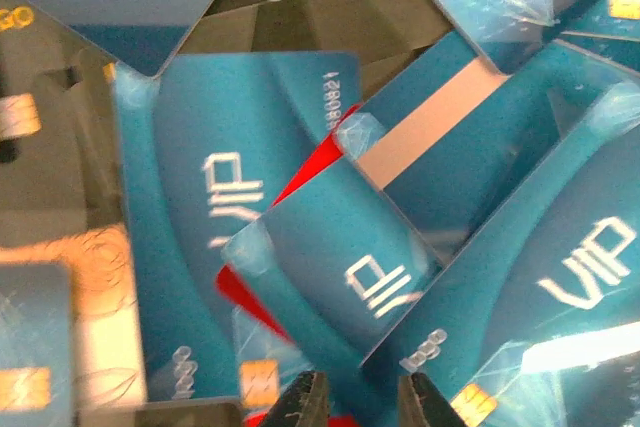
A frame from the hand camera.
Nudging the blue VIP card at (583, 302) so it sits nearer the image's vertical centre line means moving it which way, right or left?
left
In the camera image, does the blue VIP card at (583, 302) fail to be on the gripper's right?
no
